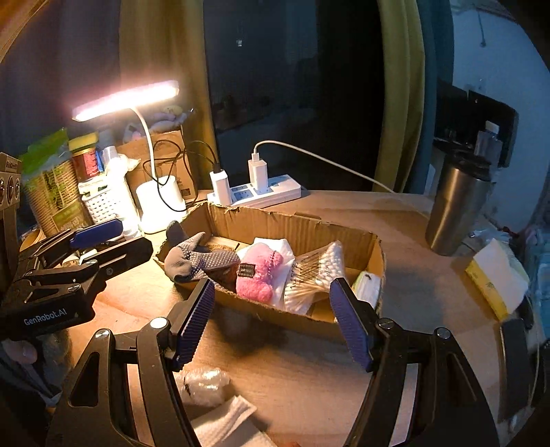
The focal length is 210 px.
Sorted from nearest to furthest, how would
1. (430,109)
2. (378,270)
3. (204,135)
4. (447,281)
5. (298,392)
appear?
(298,392) → (378,270) → (447,281) → (204,135) → (430,109)

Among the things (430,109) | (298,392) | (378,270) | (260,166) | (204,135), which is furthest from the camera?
(430,109)

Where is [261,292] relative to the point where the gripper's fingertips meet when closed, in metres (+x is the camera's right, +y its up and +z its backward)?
(-0.013, -0.038, -0.098)

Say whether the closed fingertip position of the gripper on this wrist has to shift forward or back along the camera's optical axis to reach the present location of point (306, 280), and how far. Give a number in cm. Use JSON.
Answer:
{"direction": "forward", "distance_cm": 9.7}

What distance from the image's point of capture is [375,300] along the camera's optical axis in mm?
168

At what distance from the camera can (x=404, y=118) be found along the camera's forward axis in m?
0.631

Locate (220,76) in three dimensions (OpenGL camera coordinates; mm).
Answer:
(-177, 510, -579)

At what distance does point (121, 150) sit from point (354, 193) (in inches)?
20.37

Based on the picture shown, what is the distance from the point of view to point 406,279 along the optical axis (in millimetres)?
254

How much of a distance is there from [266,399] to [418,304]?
0.221 m

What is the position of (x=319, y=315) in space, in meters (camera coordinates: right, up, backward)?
(0.055, -0.106, -0.227)

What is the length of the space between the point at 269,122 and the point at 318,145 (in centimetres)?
23.0

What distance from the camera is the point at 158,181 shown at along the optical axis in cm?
39.3

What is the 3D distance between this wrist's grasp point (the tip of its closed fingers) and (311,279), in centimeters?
10.4

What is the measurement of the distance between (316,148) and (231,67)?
470 mm

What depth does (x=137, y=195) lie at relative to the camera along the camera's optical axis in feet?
1.235

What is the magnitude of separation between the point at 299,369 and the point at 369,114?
93.6 cm

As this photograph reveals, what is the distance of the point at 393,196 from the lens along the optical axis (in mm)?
427

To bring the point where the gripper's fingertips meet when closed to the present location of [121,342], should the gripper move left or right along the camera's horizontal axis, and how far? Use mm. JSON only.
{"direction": "left", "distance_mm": 62}

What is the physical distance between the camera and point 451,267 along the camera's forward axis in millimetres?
251

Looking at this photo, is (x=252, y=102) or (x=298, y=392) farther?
(x=252, y=102)

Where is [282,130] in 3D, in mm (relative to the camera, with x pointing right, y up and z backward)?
(40, 363, -754)

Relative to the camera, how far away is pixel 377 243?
0.231m

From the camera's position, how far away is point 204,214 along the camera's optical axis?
1.058 ft

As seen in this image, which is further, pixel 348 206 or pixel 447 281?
pixel 348 206

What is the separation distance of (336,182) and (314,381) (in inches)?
33.83

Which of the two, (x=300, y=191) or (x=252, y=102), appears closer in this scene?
(x=300, y=191)
